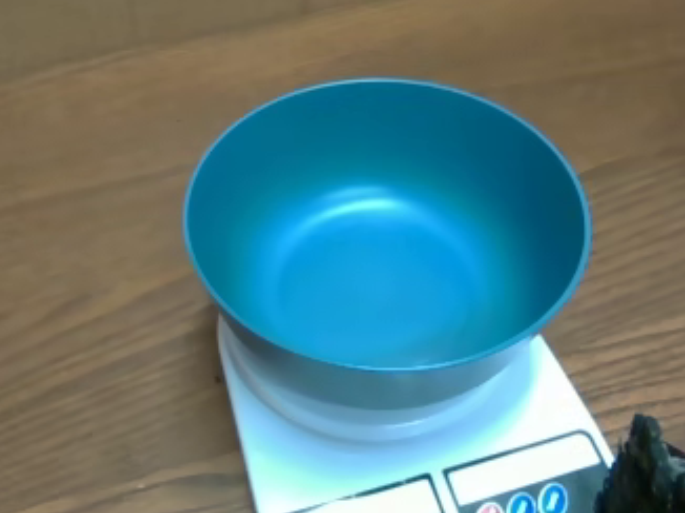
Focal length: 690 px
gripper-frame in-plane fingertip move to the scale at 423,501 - 5.3 cm to the right, then 15.4 cm down
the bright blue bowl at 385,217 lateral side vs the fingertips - right
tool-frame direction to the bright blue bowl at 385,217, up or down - down
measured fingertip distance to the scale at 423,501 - 21.1 cm
